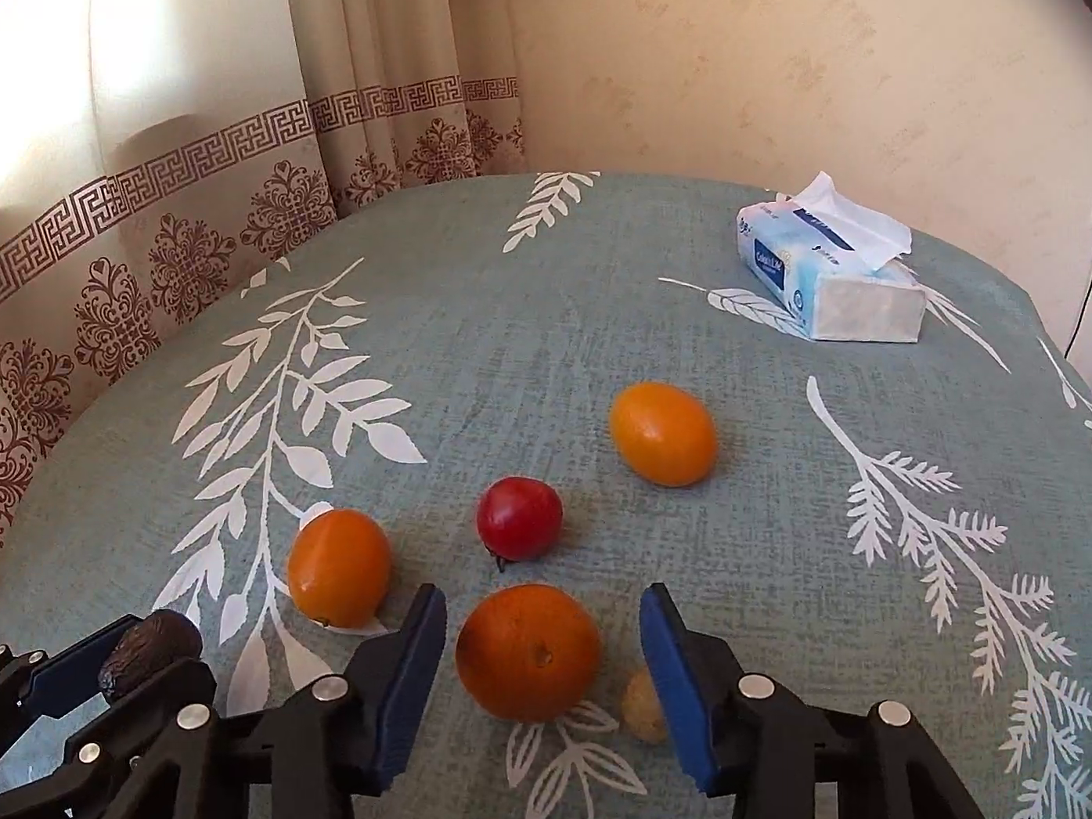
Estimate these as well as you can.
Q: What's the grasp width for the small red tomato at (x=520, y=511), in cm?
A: approximately 2.9 centimeters
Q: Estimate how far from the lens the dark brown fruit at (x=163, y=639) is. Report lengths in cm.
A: approximately 10.3 centimeters
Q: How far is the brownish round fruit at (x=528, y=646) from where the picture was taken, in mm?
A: approximately 116 millimeters
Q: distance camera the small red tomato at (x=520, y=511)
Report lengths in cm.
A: approximately 15.5 centimeters
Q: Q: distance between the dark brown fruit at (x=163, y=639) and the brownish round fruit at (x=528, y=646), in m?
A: approximately 0.108 meters
